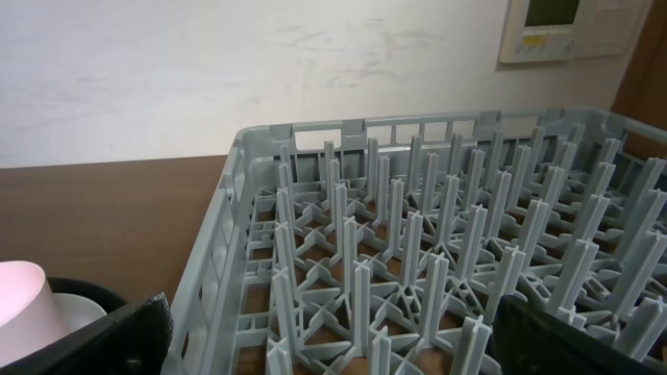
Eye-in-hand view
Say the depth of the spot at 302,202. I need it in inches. 17.0 inches
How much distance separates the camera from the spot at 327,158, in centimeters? 40.9 centimeters
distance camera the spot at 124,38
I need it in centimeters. 51.8 centimeters
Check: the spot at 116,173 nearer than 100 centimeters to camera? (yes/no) yes
